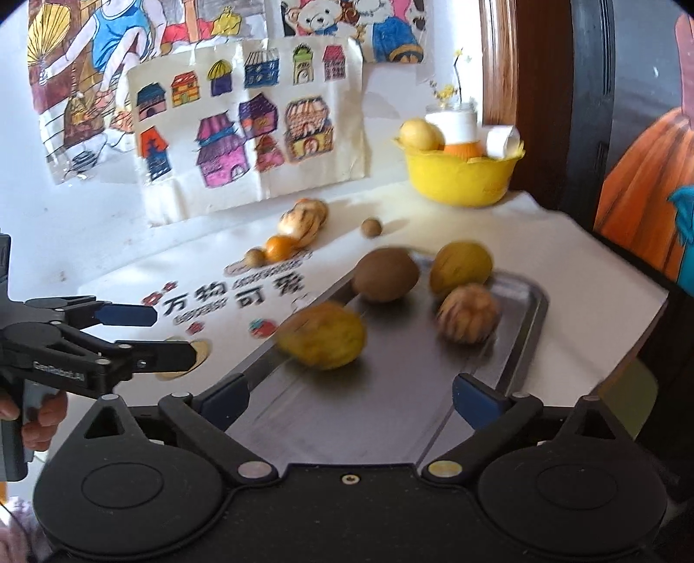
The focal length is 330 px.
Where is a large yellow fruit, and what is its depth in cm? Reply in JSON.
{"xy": [326, 337], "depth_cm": 23.6}
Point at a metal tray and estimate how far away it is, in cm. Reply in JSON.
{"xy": [384, 407], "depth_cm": 23.2}
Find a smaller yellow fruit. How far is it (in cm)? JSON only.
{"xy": [417, 134], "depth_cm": 40.8}
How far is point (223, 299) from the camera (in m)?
0.353
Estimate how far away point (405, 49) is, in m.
0.433
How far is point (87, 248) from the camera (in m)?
0.391
